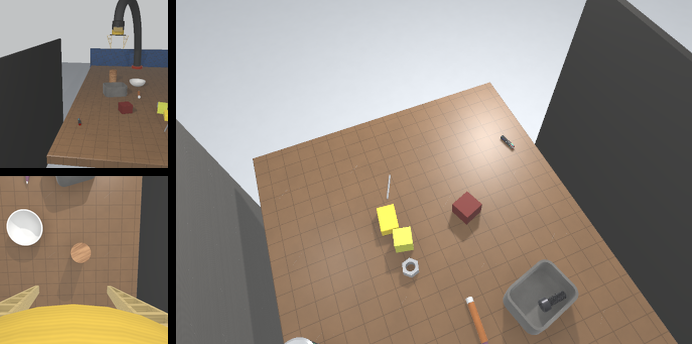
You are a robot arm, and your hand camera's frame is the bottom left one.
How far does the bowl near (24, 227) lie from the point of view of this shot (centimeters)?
28.3 cm
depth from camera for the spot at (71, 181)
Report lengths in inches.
10.8 in
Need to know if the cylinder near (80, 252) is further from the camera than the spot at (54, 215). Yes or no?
no
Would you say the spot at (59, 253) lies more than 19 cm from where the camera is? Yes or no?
yes
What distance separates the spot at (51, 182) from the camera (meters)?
0.283 m
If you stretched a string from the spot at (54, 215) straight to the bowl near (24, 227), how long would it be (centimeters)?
9.2 cm
